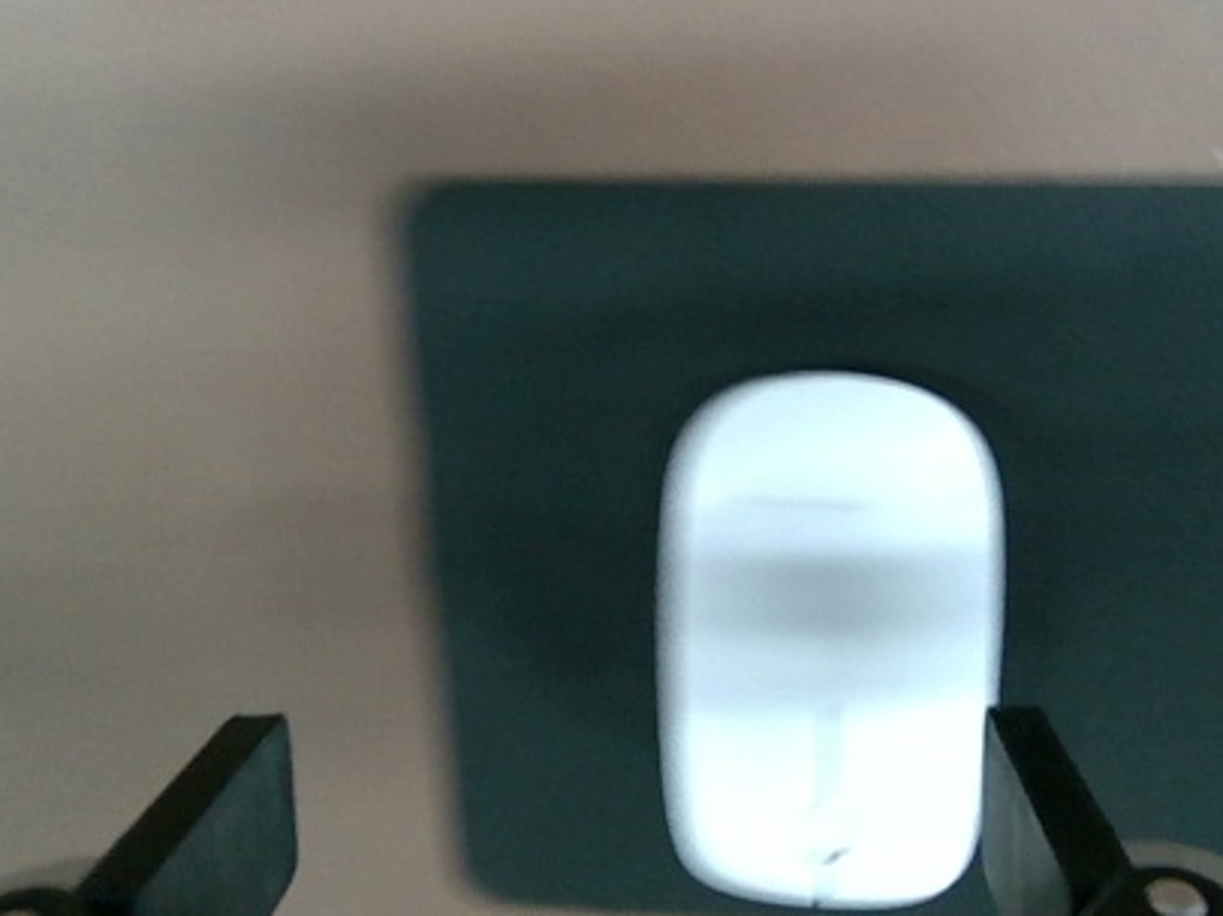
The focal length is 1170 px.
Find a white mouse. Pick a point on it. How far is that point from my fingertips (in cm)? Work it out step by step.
Where the fingertips would meet: at (644, 731), depth ~ 16.4 cm
White mouse: at (832, 501), depth ~ 20.2 cm
Ahead = object depth - fingertip depth = 20.2 - 16.4 = 3.8 cm
Right of the fingertips ~ 3.0 cm
Down from the fingertips ~ -2.6 cm
Straight-line distance = sqrt(ahead**2 + right**2 + down**2) = sqrt(3.8**2 + 3.0**2 + (-2.6)**2) = 5.5 cm
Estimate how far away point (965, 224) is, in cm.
20.6
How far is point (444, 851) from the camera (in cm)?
25.5
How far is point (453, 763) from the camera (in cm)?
24.9
